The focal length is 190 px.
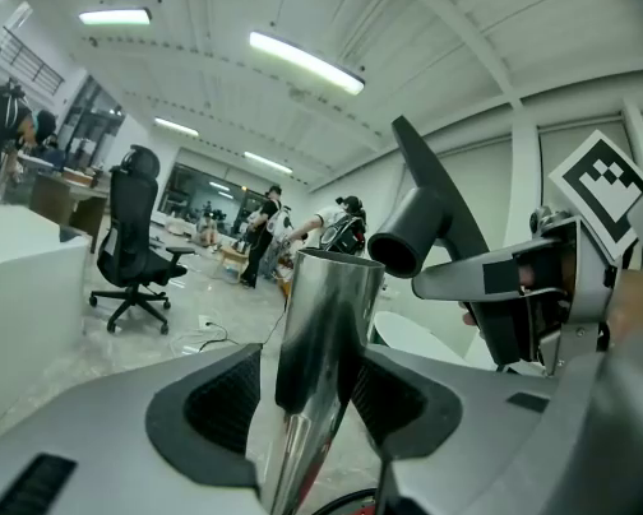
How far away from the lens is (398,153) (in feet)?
8.512

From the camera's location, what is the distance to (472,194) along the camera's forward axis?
159.8 centimetres

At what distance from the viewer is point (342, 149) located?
11.337 feet

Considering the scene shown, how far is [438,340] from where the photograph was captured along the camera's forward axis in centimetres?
122.6

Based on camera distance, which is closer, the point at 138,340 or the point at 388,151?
the point at 138,340

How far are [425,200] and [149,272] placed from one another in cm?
138.1

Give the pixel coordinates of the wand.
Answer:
(324, 347)

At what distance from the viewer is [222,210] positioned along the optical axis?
4568 millimetres

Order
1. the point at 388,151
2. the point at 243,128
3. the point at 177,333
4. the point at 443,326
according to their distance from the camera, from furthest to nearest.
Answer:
the point at 243,128 → the point at 388,151 → the point at 443,326 → the point at 177,333

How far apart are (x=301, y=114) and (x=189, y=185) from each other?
137.63 inches

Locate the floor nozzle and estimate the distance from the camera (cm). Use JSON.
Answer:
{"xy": [438, 202], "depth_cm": 12.5}

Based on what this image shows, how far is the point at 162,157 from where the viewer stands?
3.709m

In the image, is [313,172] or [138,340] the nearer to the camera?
[138,340]

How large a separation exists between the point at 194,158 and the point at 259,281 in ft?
12.277

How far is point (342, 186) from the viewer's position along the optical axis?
3.990 metres

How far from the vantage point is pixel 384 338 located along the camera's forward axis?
0.982 m

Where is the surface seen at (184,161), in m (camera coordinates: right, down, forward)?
(-3.547, -2.512, 3.980)

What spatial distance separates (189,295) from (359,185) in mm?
3143

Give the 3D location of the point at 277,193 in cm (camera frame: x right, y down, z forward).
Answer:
(-66.0, -97.9, 277.4)
